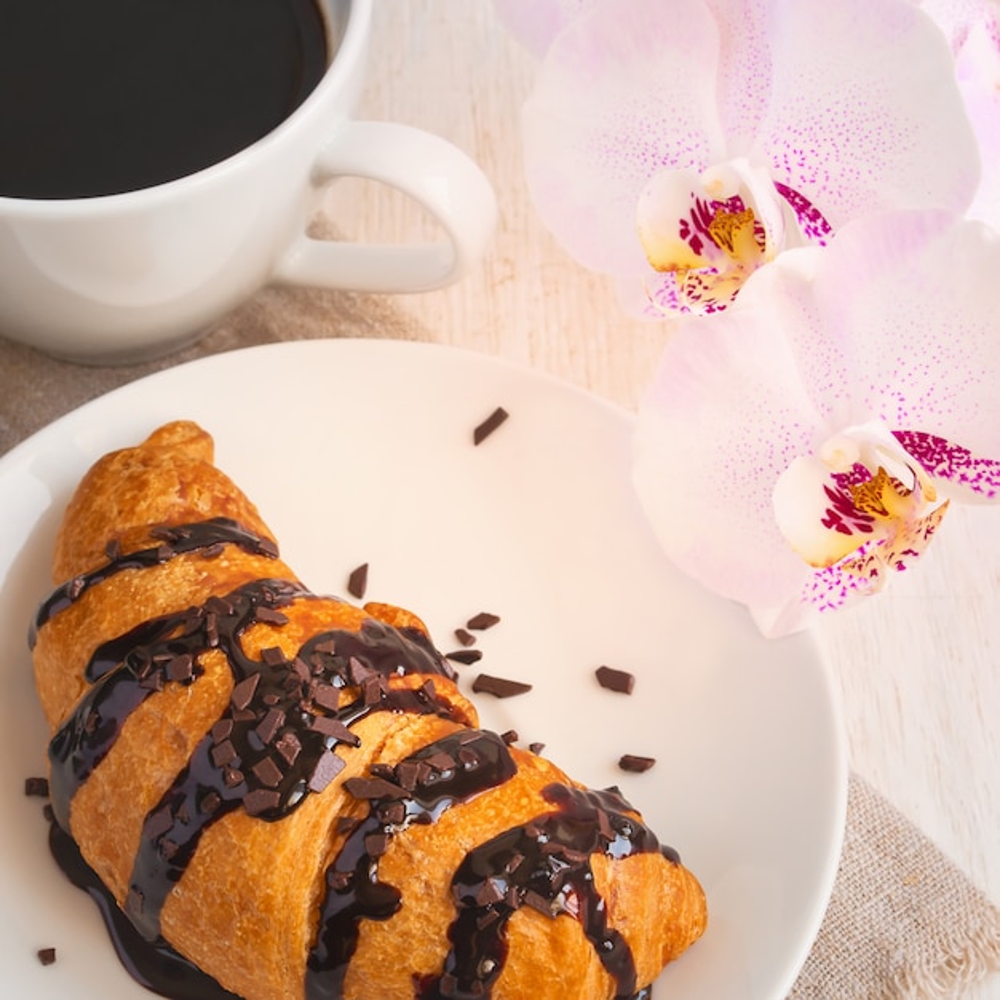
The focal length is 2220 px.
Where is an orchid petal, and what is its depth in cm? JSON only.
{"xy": [727, 446], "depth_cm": 39.7}
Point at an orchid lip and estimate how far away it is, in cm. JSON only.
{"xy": [719, 230], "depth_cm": 39.3}
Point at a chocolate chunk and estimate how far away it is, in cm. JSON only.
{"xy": [499, 686], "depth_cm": 41.2}
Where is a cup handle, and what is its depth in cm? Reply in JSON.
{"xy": [414, 179], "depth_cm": 41.8}
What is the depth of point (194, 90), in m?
0.424
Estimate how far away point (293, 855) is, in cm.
35.8
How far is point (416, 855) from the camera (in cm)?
35.8
